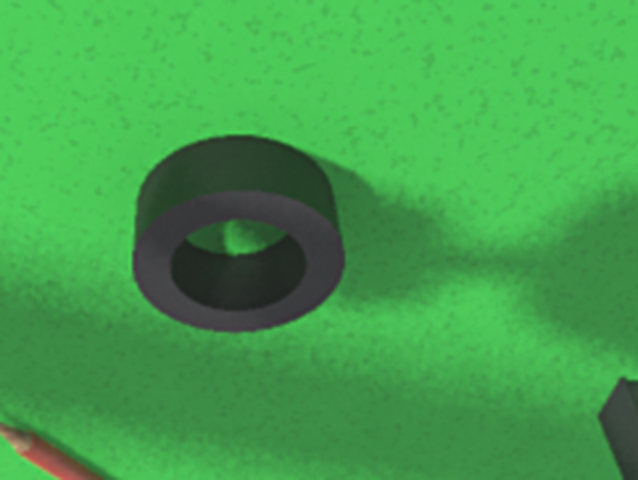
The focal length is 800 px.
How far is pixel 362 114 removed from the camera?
0.601ft

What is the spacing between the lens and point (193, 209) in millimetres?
173

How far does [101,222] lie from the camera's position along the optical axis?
19.9 cm

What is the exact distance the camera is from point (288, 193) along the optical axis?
174mm

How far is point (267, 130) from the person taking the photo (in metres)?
0.183

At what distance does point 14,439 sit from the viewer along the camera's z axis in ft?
0.846

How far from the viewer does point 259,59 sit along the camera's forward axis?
0.169 m

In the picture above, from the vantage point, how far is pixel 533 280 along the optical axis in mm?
233
